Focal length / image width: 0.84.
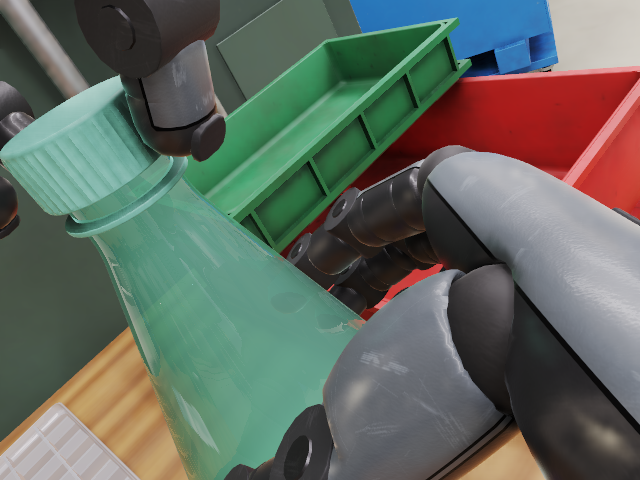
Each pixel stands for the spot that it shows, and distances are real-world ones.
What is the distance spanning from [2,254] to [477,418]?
799 millimetres

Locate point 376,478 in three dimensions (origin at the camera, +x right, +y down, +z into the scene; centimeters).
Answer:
(1.0, 4.1, 9.2)

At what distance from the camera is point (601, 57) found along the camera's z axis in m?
2.359

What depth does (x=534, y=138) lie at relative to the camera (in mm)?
545

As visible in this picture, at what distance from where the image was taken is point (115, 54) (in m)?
0.097

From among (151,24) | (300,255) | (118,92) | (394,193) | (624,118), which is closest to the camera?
(151,24)

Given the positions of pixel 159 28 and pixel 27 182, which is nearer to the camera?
pixel 159 28

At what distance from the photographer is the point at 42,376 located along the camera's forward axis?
799mm

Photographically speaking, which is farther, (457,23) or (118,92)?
(457,23)

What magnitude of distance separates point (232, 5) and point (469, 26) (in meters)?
1.548

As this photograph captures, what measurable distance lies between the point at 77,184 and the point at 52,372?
0.807 m

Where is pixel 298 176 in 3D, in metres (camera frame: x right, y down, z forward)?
(-0.018, -0.052, 0.446)

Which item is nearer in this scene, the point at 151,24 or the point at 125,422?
the point at 151,24

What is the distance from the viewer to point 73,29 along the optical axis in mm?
748

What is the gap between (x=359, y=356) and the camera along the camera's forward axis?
0.309ft

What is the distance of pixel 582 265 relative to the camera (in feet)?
0.243

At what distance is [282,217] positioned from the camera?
1.452 ft

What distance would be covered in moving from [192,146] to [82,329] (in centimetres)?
80.7

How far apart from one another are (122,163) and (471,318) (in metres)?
0.076

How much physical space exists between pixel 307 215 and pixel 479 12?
1974mm

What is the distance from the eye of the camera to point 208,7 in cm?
10.0

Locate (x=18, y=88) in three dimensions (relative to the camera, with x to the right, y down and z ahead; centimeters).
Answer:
(-40.0, -20.1, 71.8)

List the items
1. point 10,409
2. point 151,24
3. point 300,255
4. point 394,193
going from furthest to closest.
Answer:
1. point 10,409
2. point 300,255
3. point 394,193
4. point 151,24
